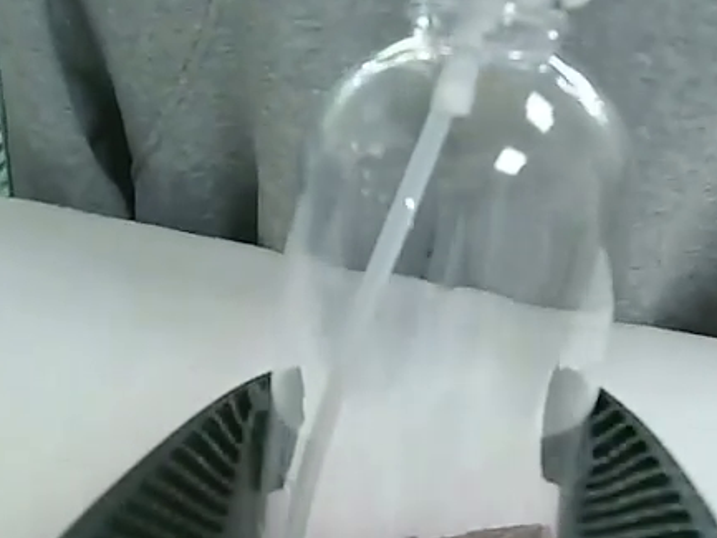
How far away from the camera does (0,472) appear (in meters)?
0.279

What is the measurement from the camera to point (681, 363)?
315mm

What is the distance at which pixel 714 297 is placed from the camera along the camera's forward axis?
1.021 feet

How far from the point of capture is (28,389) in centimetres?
31.2

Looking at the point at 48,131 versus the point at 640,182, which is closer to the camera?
the point at 640,182

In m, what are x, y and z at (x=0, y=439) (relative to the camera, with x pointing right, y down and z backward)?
(-0.137, 0.065, -0.291)

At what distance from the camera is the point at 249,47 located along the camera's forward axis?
1.092ft

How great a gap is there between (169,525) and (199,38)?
0.292 meters

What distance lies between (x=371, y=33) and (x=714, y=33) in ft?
0.414

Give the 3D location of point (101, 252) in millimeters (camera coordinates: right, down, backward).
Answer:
(-130, -8, -386)

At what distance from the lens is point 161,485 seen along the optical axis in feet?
0.327

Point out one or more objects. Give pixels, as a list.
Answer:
- clear bottle (449,302)

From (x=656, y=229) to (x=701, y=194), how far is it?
0.072ft

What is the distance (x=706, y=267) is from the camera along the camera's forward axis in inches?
11.93

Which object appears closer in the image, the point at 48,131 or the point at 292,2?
the point at 292,2

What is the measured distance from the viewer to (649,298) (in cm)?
31.7

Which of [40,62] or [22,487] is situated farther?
[40,62]

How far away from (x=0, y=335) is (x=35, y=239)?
0.243 feet
